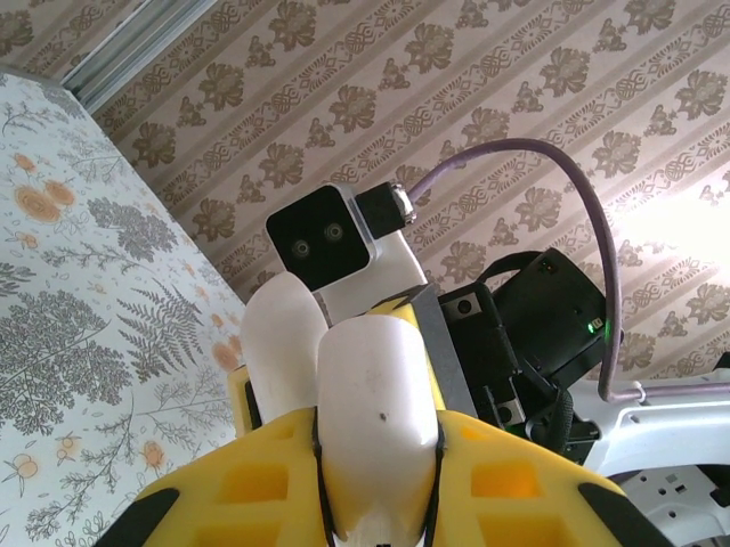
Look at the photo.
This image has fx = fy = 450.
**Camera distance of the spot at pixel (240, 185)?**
From where the picture was taken, the spot at pixel (240, 185) is about 674 millimeters away.

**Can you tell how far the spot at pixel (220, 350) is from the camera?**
Seen from the camera, the spot at pixel (220, 350) lies at a depth of 514 millimeters.

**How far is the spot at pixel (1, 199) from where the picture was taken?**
The spot at pixel (1, 199) has a depth from the camera of 371 millimeters.

